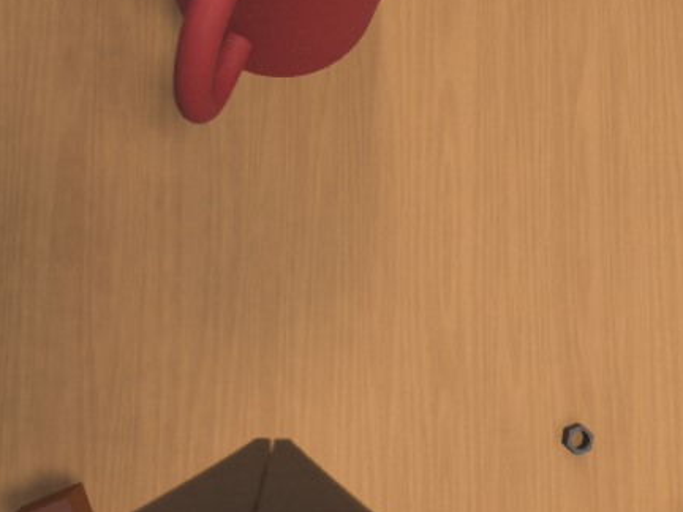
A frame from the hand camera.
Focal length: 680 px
1. how far away is the nut near (584, 443) from the camera in this shot
Report lengths in centimetres. Number only.
25.2
2. Camera-to-spot at pixel (256, 414) range? Report lengths in centimetres. Number only.
23.7
3. Give me the direct distance from the spot at pixel (500, 280) to the nut near (584, 443). Report lengths in centimetres. Number only.
6.7
4. Depth estimate for the spot at pixel (653, 282), please. Report lengths in centimetres. Number only.
26.3
5. what's the real distance the spot at pixel (64, 459) to the spot at pixel (433, 351)
Report lengths in centimetres. Number only.
13.1
6. Please report the distance between the lens and the spot at pixel (204, 291). Report lengths in centimetres. Number only.
23.8
7. If I'm looking through this camera, how far away is the spot at pixel (64, 459)? Report lengths in centimetres. Number only.
22.7
8. How far away does the spot at pixel (372, 397) sit from the point where this was shot? Report lengths in centimetres. Number only.
24.4
